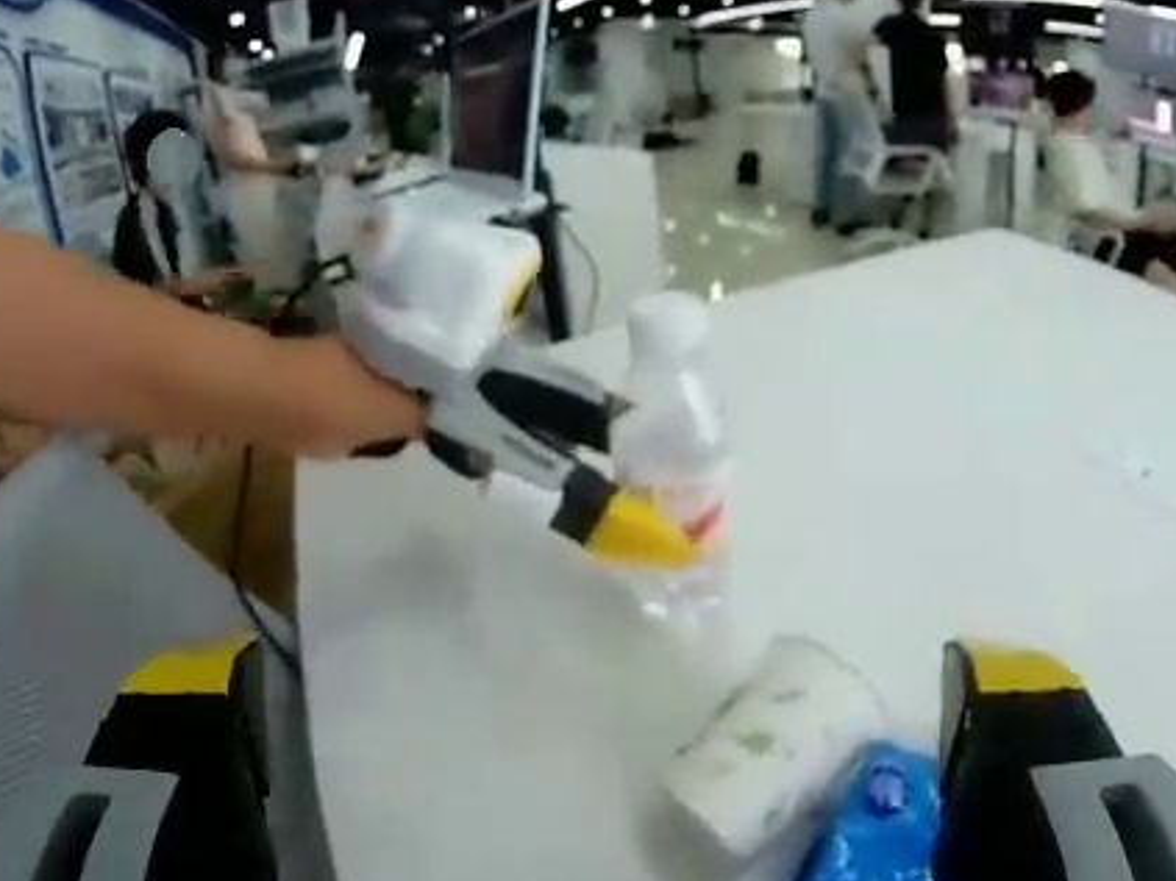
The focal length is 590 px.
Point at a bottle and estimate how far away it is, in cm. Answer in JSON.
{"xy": [671, 440], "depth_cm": 24.4}
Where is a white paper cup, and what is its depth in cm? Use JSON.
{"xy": [777, 746], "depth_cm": 17.8}
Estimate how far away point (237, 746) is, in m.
0.065
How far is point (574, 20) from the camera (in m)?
4.467
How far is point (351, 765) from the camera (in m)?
0.237
